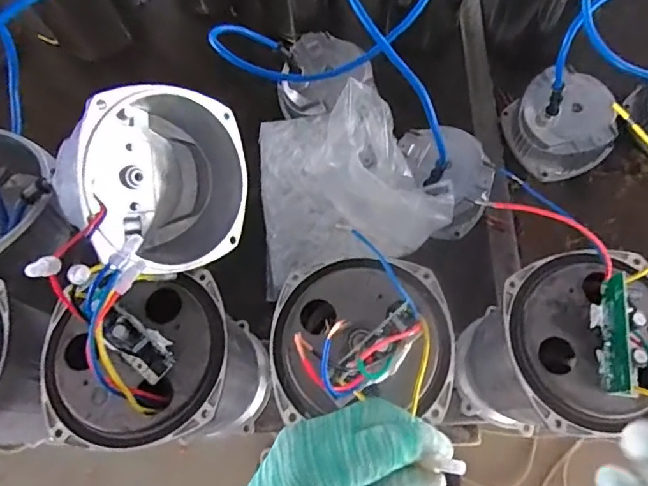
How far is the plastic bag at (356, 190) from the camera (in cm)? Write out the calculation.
Endpoints: (267, 244), (451, 181)
Physical span: about 22.4 cm
Span in pixels = sqrt((451 - 267)^2 + (244 - 181)^2) = 194 px
Focal length: about 500 px
Depth = focal length * physical span / span in pixels = 500 * 22.4 / 194 = 57.7 cm
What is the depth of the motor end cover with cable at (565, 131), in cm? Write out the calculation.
Endpoints: (500, 124), (617, 124)
Physical span: about 15.2 cm
Span in pixels = 617 - 500 = 117 px
Depth = focal length * physical span / span in pixels = 500 * 15.2 / 117 = 65.0 cm
